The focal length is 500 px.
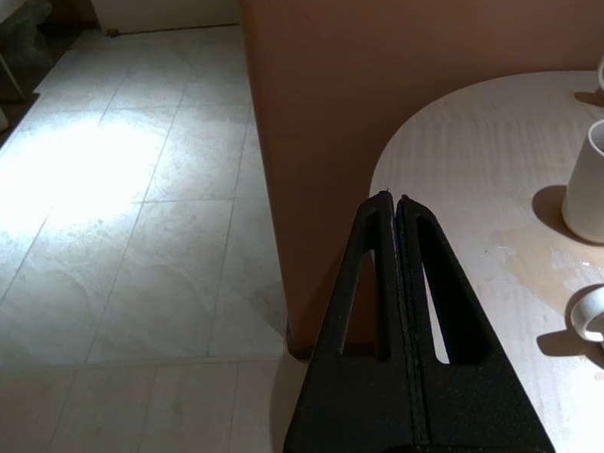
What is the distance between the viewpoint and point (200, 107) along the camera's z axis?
2233 mm

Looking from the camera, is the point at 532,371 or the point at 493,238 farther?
the point at 493,238

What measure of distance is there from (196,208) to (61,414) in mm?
750

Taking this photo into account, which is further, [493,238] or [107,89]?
[107,89]

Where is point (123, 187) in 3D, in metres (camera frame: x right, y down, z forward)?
(-0.648, -0.144, 1.893)

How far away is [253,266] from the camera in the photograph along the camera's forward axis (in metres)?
1.543

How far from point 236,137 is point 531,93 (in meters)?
1.505

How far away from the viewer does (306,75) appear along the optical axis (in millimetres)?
736

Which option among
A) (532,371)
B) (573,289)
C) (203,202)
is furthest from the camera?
(203,202)

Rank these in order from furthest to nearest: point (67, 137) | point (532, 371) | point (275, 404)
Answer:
point (67, 137), point (275, 404), point (532, 371)

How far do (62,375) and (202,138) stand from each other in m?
1.049

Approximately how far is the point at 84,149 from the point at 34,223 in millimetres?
417

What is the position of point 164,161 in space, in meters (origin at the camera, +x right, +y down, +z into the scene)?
(-0.521, -0.251, 1.972)

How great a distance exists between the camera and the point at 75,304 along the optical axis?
152.5 centimetres

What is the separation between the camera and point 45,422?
4.161 ft

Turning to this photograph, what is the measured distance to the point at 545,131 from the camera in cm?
60.0

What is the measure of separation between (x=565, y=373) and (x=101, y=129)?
2.159 m

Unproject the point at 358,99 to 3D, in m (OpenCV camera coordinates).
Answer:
(0.089, -0.195, 0.761)

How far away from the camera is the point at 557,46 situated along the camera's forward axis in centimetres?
68.5

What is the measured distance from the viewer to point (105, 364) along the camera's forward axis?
1363mm

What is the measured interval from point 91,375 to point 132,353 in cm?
10.9

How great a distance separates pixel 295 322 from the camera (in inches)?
47.35

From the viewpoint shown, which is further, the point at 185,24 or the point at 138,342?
the point at 185,24
